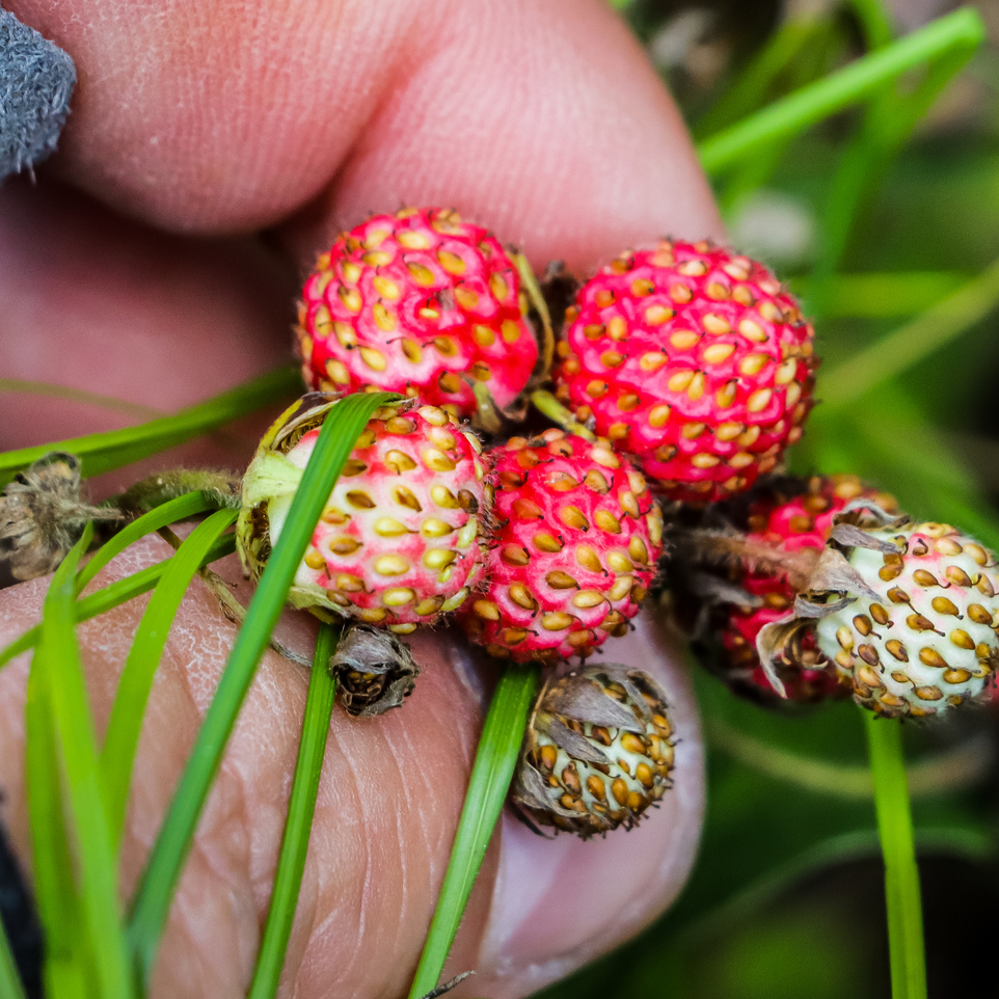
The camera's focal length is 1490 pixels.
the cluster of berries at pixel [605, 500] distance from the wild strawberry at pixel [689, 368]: 0.8 centimetres.
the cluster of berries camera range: 6.5 centimetres.
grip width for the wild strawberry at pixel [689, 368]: 1.2 centimetres.
